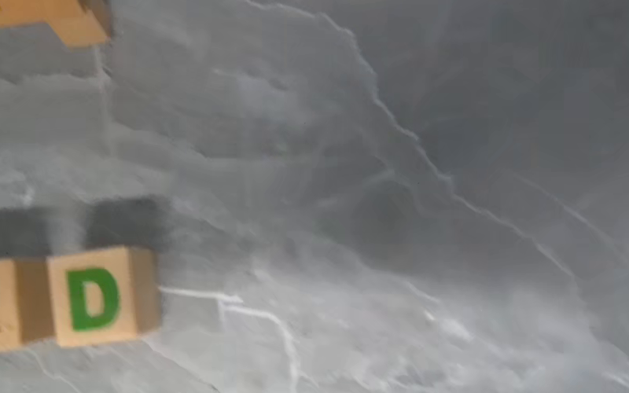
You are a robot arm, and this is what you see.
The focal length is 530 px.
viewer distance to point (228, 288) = 0.200 m
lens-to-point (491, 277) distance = 0.204 m
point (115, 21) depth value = 0.211 m
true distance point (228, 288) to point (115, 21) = 0.108 m
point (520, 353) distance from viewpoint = 0.201 m
